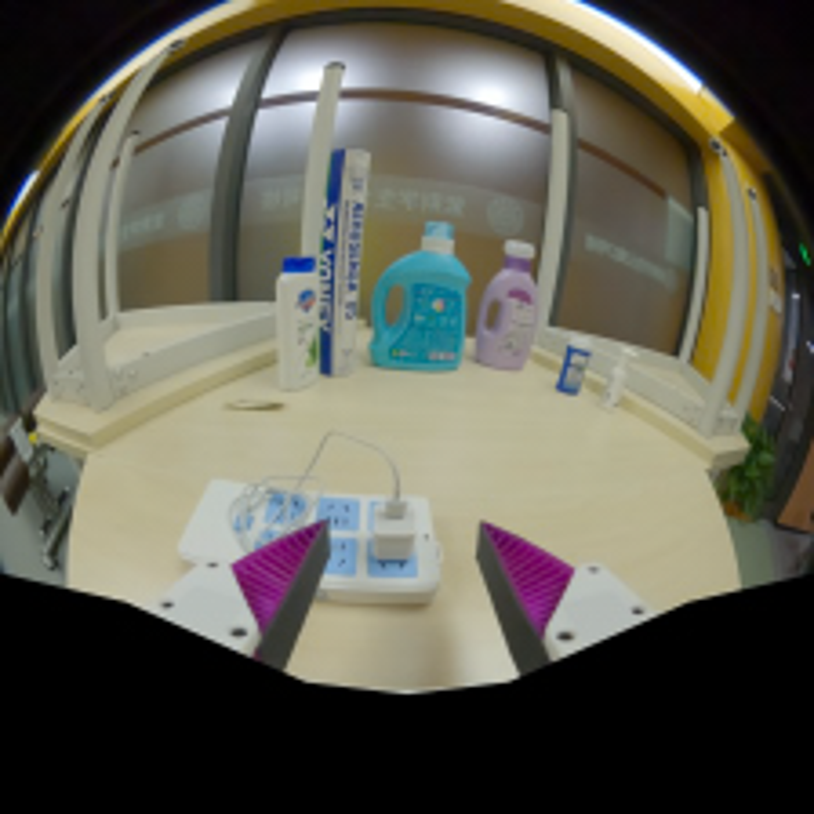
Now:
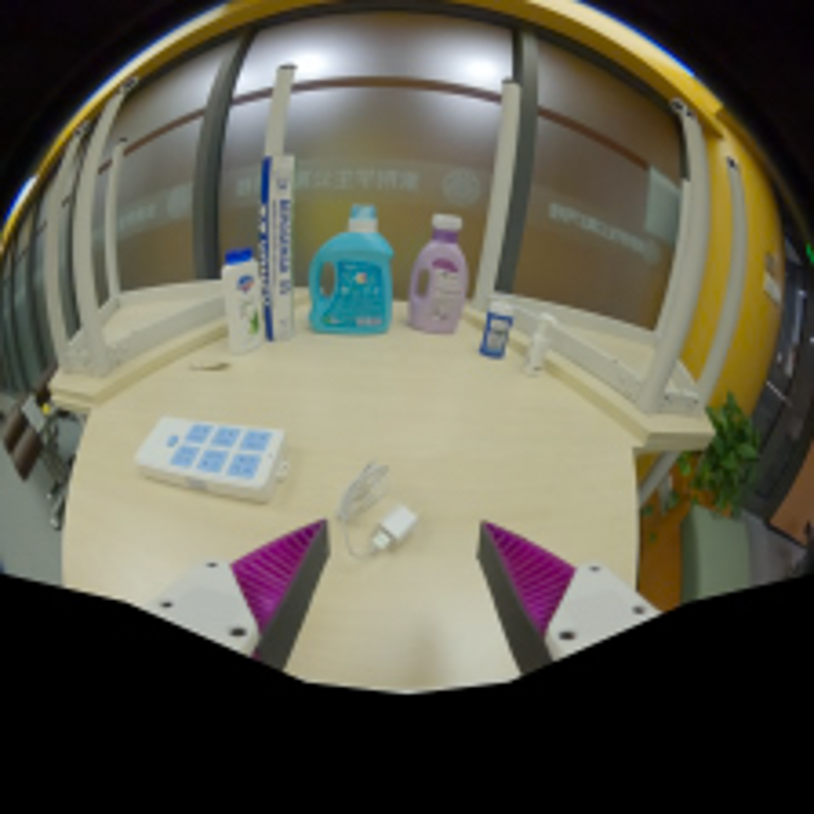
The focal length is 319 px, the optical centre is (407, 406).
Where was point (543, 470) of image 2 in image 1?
[662, 502]
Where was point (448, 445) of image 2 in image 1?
[585, 490]
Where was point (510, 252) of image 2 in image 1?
[556, 284]
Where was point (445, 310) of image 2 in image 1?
[517, 345]
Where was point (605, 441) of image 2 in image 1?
[686, 467]
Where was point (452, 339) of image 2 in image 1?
[521, 376]
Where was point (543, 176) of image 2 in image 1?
[580, 207]
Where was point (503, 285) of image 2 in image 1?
[554, 318]
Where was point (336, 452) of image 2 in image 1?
[482, 515]
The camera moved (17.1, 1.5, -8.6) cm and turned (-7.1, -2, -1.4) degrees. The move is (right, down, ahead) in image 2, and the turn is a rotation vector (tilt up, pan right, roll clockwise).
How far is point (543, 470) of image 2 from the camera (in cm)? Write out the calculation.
Match in image 1: (662, 502)
Lens distortion: too large to triangulate
Depth ≈ 39.7 cm
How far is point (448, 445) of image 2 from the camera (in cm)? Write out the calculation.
Match in image 1: (585, 490)
Lens distortion: too large to triangulate
Depth ≈ 42.1 cm
